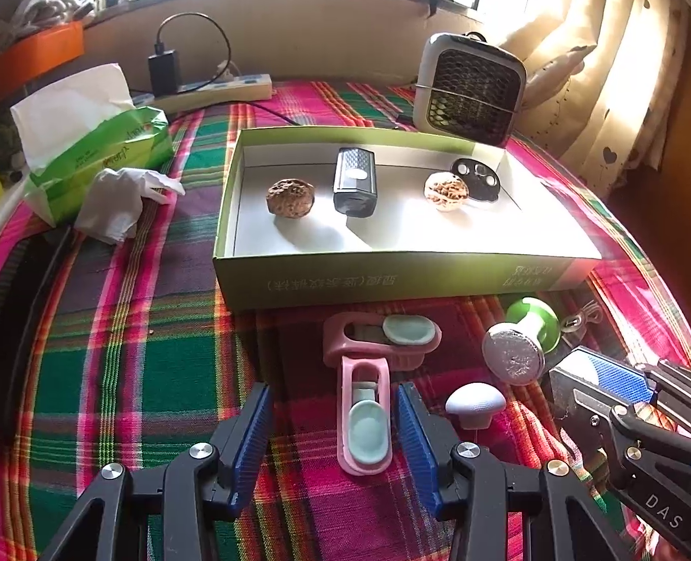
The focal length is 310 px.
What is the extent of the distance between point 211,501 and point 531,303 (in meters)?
0.155

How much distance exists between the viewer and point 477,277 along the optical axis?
0.155m

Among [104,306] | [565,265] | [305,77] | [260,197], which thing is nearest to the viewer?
[104,306]

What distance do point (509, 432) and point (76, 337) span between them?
22.7 cm

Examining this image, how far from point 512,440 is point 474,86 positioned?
31.9 cm

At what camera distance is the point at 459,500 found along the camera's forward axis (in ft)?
0.193

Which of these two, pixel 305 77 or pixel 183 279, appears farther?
pixel 305 77

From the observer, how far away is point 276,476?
0.099 m

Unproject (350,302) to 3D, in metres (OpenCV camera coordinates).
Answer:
(0.002, 0.011, 0.154)

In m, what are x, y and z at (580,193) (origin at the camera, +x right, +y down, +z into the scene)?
(0.324, -0.128, 0.331)

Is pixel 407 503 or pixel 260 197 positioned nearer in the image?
pixel 407 503

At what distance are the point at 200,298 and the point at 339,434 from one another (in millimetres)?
96

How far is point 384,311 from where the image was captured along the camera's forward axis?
0.510 ft

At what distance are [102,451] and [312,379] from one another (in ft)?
0.339

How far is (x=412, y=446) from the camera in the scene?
8.8cm

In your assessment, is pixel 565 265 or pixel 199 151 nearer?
pixel 565 265

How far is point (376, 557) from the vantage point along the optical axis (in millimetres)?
81

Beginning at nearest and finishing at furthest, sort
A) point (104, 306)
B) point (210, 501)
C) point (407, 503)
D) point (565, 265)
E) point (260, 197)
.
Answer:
point (210, 501) → point (407, 503) → point (104, 306) → point (565, 265) → point (260, 197)

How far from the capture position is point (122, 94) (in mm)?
197

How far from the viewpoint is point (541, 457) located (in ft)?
0.361

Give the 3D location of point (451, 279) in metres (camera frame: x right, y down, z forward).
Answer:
(0.053, -0.001, 0.152)

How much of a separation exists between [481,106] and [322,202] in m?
0.221

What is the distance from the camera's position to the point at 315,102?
0.376 metres
